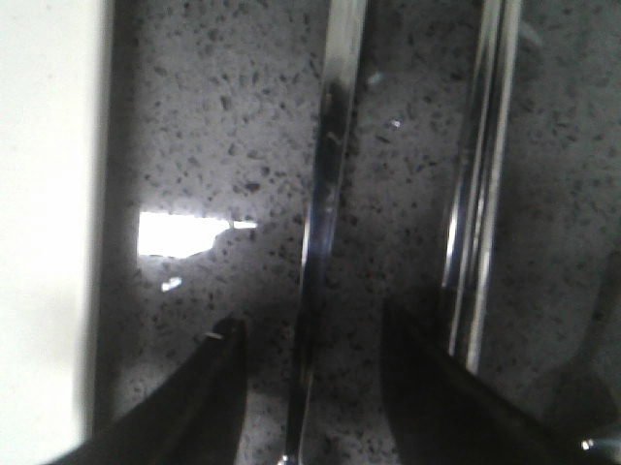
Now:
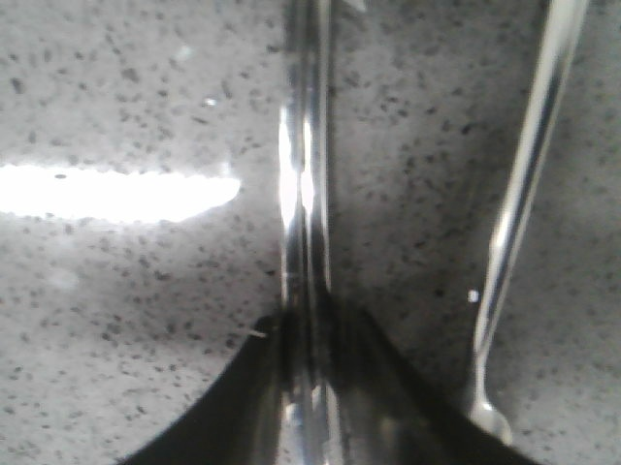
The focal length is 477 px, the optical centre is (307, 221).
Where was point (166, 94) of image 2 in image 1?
[356, 114]
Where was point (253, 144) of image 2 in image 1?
[429, 163]
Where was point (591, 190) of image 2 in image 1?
out of view
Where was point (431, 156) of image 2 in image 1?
[597, 180]
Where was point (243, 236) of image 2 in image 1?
[411, 250]
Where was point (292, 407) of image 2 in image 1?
hidden
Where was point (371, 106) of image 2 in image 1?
[543, 130]
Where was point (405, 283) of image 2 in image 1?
[565, 304]
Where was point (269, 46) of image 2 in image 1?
[452, 74]
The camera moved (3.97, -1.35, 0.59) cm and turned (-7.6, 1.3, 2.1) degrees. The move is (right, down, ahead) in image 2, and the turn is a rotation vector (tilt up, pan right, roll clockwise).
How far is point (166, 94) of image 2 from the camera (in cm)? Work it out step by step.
In image 1: (356, 114)
Lens distortion: small
Corrected for the turn = (356, 114) rotated by (7.6, -1.3, -2.1) degrees = (342, 44)
Parallax in x = 342 - 166 = 176 px
Pixels from centre = 342 - 307 = 35 px
Depth = (focal length * move right - pixels from centre * move ahead) / parallax = (477 * 3.97 - 35 * 0.59) / 176 = (1893.69 - 20.65) / 176 = 1873.04 / 176 = 10.6 cm
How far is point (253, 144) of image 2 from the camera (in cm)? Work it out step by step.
In image 1: (429, 163)
Lens distortion: small
Corrected for the turn = (429, 163) rotated by (7.6, -1.3, -2.1) degrees = (417, 93)
Parallax in x = 417 - 253 = 164 px
Pixels from centre = 417 - 307 = 110 px
Depth = (focal length * move right - pixels from centre * move ahead) / parallax = (477 * 3.97 - 110 * 0.59) / 164 = (1893.69 - 64.9) / 164 = 1828.79 / 164 = 11.2 cm
